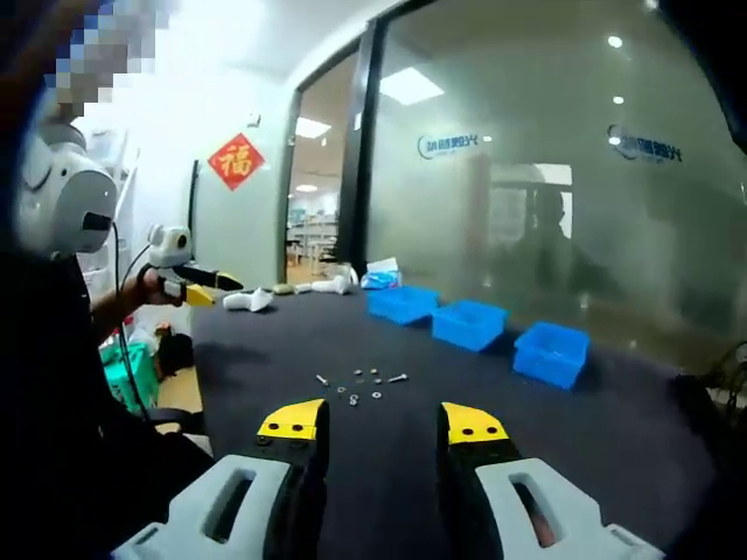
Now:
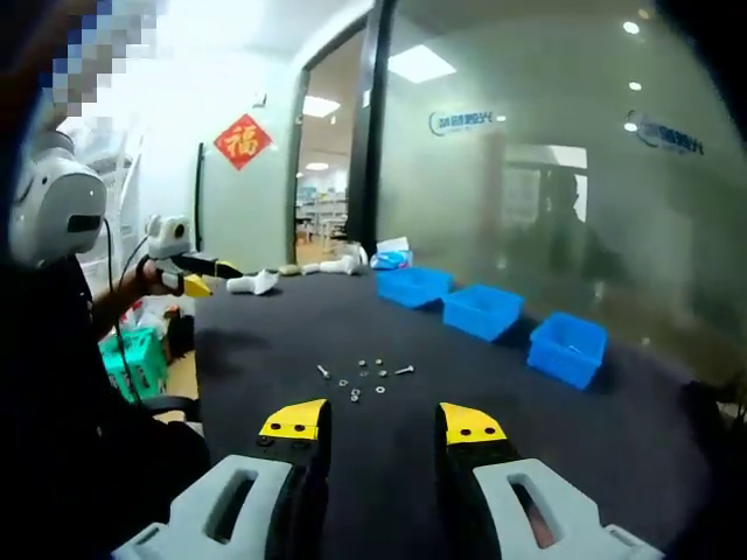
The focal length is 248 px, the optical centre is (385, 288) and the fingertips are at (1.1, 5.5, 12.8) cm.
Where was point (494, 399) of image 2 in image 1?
[486, 402]
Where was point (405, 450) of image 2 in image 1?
[403, 453]
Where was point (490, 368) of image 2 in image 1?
[478, 375]
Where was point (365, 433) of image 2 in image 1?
[365, 433]
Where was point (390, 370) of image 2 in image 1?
[384, 378]
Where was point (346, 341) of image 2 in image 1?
[340, 355]
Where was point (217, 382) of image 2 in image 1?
[219, 394]
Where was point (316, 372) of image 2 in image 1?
[315, 381]
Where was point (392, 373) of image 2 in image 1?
[386, 381]
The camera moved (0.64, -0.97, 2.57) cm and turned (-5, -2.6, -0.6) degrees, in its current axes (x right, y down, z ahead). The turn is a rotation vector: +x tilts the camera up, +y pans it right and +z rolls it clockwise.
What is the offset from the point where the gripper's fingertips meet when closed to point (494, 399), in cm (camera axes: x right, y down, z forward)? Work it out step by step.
Match in image 1: (486, 402)
Lens distortion: significant, but it mostly cancels in the depth
With the camera's turn undone = (486, 402) rotated by (5, 2.6, 0.6) degrees = (494, 380)
Disparity in y = 380 - 399 = -19 px
Pixels from centre = 380 - 288 = 92 px
Depth = (focal length * move down - pixels from centre * move ahead) / disparity = (248 * (-0.97) - 92 * 2.57) / (-19) = (-240.56 - 236.44) / (-19) = -477 / (-19) = 25.1 cm
Right of the camera: about 12.8 cm
Down from the camera: about 13.0 cm
Offset = (right, down, depth) - fingertips = (12.8, 13.0, 25.1) - (1.1, 5.5, 12.8) = (11.7, 7.5, 12.3) cm
Between the fingers? no
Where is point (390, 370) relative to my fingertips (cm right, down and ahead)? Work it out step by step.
Match in image 1: (384, 378)
Lens distortion: too large to triangulate
Estimated depth: about 31.5 cm
Right of the camera: about 0.7 cm
Down from the camera: about 10.8 cm
Offset = (right, down, depth) - fingertips = (0.7, 10.8, 31.5) - (1.1, 5.5, 12.8) = (-0.4, 5.3, 18.7) cm
Between the fingers? no
